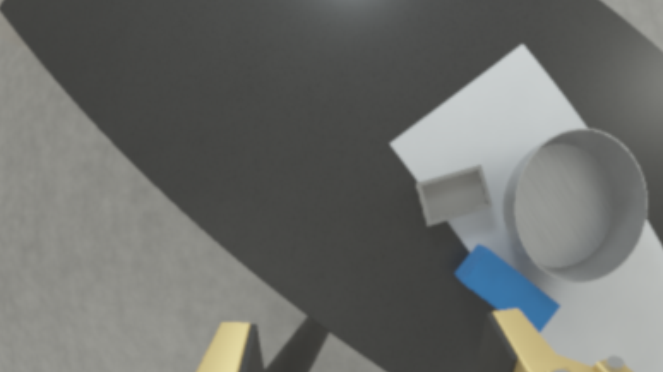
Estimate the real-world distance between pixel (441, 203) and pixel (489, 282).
102 millimetres
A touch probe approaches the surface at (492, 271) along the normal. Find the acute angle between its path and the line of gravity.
0°
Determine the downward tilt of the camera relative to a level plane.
81°
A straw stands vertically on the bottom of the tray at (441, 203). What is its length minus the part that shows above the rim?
8 millimetres
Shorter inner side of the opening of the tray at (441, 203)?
38 millimetres
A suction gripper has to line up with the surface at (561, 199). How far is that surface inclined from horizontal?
0°
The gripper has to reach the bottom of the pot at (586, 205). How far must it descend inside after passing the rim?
65 millimetres
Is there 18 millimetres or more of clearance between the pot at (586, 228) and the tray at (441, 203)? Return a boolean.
false
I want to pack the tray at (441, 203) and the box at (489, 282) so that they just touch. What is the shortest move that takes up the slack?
35 millimetres
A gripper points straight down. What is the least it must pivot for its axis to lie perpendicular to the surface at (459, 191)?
0°
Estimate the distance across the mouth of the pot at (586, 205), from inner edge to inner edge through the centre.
152 millimetres
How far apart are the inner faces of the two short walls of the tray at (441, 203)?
64 millimetres
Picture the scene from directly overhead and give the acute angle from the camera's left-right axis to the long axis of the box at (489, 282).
39°
